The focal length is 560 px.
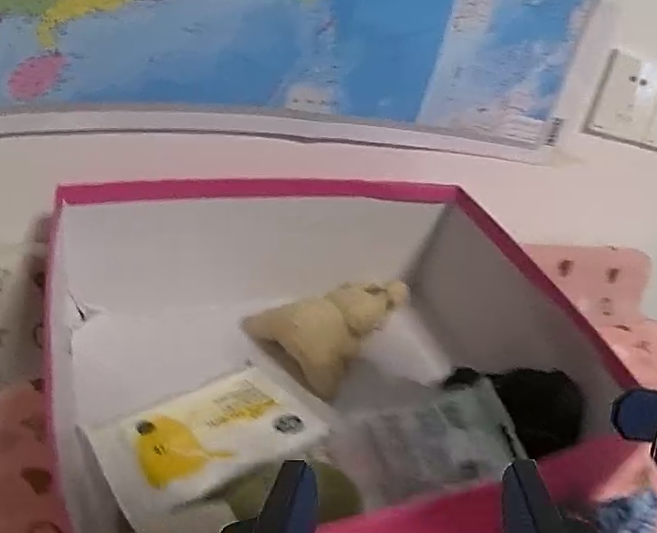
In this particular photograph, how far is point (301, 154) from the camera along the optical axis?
40.2cm

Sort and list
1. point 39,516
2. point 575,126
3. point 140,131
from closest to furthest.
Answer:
1. point 39,516
2. point 140,131
3. point 575,126

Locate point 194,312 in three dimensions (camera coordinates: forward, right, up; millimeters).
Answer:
(397, -98, -32)

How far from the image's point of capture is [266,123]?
37.7cm

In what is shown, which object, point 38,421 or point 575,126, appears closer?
point 38,421

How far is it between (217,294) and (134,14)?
0.20 metres

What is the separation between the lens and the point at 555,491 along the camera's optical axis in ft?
0.79

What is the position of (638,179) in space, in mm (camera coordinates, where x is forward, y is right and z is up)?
(535, 332, 104)

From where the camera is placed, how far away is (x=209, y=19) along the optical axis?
0.32 m

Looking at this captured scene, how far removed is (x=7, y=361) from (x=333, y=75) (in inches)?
11.70

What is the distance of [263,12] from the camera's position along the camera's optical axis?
33.0 cm

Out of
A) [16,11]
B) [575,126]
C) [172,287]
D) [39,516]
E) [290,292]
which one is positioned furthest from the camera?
[575,126]

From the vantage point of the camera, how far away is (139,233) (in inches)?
13.69

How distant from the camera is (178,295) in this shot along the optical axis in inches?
15.30

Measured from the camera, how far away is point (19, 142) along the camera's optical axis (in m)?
0.32

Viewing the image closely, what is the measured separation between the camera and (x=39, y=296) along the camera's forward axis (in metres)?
0.35

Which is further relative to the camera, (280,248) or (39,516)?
(280,248)

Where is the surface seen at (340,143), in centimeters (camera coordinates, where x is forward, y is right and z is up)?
(40.6, 0.8, 9.1)

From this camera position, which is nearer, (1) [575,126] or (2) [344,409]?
(2) [344,409]

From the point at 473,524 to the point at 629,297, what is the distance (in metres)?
0.46

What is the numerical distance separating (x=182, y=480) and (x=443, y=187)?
28.0 centimetres

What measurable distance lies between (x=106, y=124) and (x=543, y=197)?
392mm

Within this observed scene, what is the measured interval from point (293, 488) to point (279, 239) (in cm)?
29.8
